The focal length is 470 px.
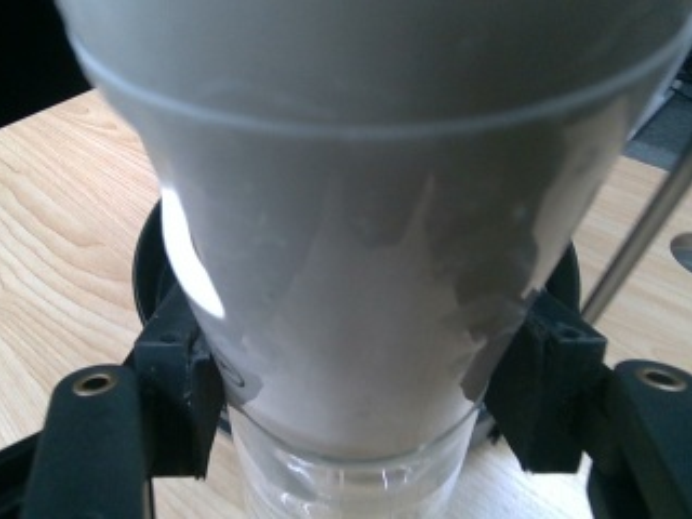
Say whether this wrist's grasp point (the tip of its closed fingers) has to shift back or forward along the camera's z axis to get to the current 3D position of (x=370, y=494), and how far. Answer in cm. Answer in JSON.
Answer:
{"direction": "back", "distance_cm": 2.2}

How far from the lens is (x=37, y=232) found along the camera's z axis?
12.75 inches

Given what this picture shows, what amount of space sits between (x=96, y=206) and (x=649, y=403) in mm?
367

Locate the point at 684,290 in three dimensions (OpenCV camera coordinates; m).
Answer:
(0.208, 0.019, 0.308)

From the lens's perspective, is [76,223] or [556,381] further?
[76,223]

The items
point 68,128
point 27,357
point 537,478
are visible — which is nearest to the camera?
point 537,478

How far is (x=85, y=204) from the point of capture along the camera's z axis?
0.346 metres

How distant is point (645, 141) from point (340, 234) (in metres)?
1.731

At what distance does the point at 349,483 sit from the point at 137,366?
0.147ft

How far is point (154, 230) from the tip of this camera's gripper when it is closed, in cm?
20.0

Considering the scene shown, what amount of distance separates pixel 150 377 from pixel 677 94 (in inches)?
81.54

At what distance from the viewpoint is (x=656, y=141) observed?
148.8 cm

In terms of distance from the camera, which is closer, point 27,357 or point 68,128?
point 27,357

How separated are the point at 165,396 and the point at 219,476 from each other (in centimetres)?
17.2

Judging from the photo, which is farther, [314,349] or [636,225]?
[636,225]

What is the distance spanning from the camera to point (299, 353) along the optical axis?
0.202ft

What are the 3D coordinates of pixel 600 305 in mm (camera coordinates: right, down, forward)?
(153, 28, 298)

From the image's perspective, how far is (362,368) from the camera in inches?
2.47

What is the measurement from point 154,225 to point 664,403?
10.48 inches

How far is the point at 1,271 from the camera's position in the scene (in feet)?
0.975

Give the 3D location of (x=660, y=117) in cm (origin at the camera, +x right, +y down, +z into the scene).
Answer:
(99.7, -45.2, 158.3)

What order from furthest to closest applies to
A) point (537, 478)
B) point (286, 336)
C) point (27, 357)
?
point (27, 357), point (537, 478), point (286, 336)

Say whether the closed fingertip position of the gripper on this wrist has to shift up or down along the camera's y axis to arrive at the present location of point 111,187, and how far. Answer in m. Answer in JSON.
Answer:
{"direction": "up", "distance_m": 0.065}

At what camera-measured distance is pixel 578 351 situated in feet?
0.243

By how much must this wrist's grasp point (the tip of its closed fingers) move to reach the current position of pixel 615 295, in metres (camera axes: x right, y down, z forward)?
(0.166, 0.016, 0.191)

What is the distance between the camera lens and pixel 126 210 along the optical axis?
342 millimetres

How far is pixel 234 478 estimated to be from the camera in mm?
217
